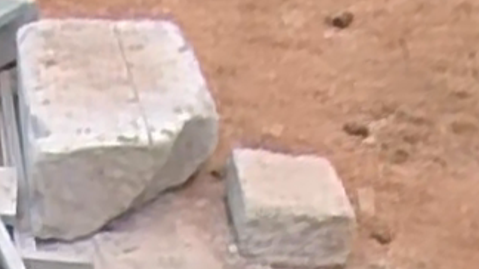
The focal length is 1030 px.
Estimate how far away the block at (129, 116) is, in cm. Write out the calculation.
Endpoints: (86, 18), (86, 237)
Physical span ≈ 23.9 cm
Span in pixels = 237 − 18 = 219 px
Depth = focal length × physical span ÷ span in pixels = 1030 × 23.9 ÷ 219 = 112.4 cm
